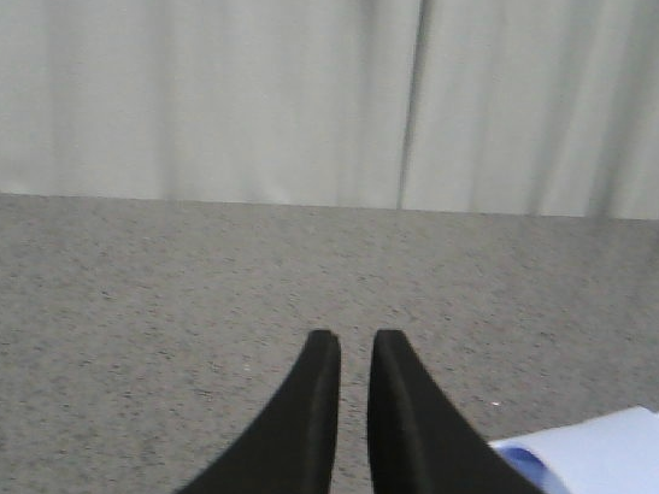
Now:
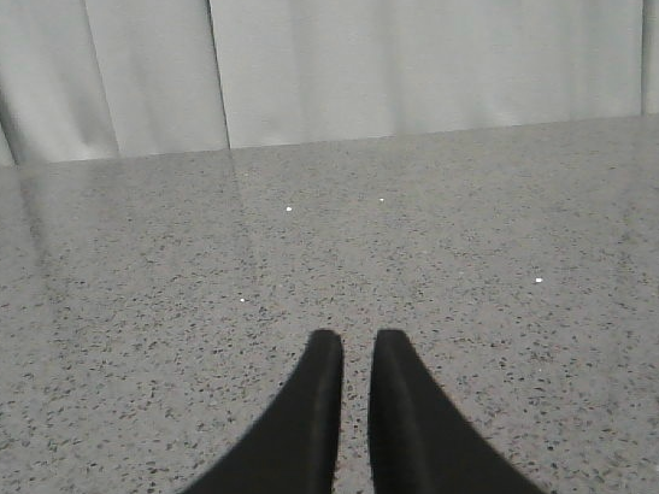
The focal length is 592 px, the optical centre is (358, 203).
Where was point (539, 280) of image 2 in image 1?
hidden
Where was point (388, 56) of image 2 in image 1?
[164, 118]
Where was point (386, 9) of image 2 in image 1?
[166, 71]
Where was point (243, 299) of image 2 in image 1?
out of view
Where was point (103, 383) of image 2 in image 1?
out of view
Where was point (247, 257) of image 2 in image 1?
out of view
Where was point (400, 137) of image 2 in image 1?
[167, 203]
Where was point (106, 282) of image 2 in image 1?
out of view
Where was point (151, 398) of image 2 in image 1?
out of view
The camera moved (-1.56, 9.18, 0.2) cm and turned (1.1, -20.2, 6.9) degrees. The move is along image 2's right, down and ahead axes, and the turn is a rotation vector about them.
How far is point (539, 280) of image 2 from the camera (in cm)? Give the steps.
In image 1: hidden, so can't triangulate
Depth ≈ 32.9 cm
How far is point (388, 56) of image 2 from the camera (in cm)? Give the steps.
In image 1: (164, 118)
Lens distortion: small
Without the rotation = (164, 118) rotated by (-1.1, 20.2, -6.9) degrees = (371, 144)
Parallax in y = 144 - 56 = 88 px
Pixels from centre = 144 - 203 = -59 px
Depth = (focal length · move down - pixels from centre · move ahead) / parallax = (592 · 9.18 - (-59) · 0.2) / 88 = (5434.56 - (-11.8)) / 88 = 5446.36 / 88 = 61.9 cm
